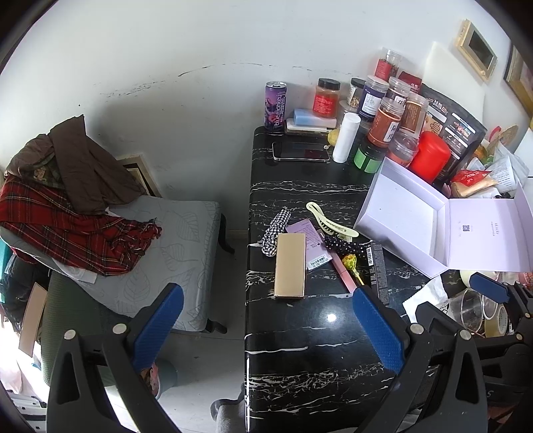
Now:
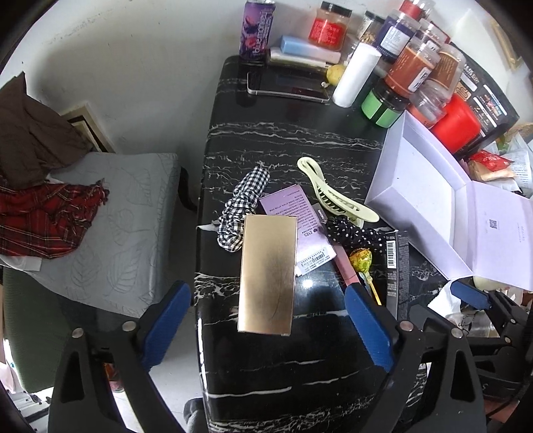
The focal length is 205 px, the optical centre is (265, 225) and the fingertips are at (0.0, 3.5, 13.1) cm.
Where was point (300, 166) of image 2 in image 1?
[308, 208]
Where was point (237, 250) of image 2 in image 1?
[273, 255]
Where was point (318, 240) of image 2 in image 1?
[321, 250]
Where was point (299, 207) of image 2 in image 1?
[308, 231]
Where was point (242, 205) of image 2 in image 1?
[275, 230]
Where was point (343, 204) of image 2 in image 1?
[336, 228]
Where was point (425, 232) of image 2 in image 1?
[399, 243]
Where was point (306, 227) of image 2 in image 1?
[313, 242]
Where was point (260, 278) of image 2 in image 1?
[287, 267]
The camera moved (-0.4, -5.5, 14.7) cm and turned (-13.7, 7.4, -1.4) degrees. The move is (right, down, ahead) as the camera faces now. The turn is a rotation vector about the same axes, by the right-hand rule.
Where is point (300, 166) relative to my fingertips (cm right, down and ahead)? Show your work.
Same point in image 1: (308, 208)
Lens distortion: small
Corrected for the turn = (308, 208) rotated by (13.7, -7.4, 1.4) degrees = (283, 158)
Disparity in x = 283 - 300 = -17 px
Pixels from centre = 283 - 265 = 18 px
Depth = (focal length * move right - pixels from centre * move ahead) / disparity = (205 * (-0.4) - 18 * 14.7) / (-17) = (-82 - 264.6) / (-17) = -346.6 / (-17) = 20.4 cm
Right of the camera: about 3.7 cm
Down from the camera: about -6.1 cm
Offset = (right, down, depth) - fingertips = (3.7, -6.1, 20.4) - (0.0, 3.5, 13.1) = (3.7, -9.6, 7.3) cm
Between the fingers? no
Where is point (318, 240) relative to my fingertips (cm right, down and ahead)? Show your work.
Same point in image 1: (321, 250)
Lens distortion: small
Corrected for the turn = (321, 250) rotated by (13.7, -7.4, 1.4) degrees = (293, 202)
Disparity in y = 202 - 240 = -38 px
Pixels from centre = 202 - 225 = -23 px
Depth = (focal length * move down - pixels from centre * move ahead) / disparity = (205 * (-5.5) - (-23) * 14.7) / (-38) = (-1127.5 - (-338.1)) / (-38) = -789.4 / (-38) = 20.8 cm
Right of the camera = (x - centre x) * depth / focal length = (318 - 265) * 20.8 / 205 = 5.4 cm
Down from the camera = (y - centre y) * depth / focal length = (240 - 225) * 20.8 / 205 = 1.5 cm
Offset = (right, down, depth) - fingertips = (5.4, 1.5, 20.8) - (0.0, 3.5, 13.1) = (5.4, -2.0, 7.7) cm
Between the fingers? no
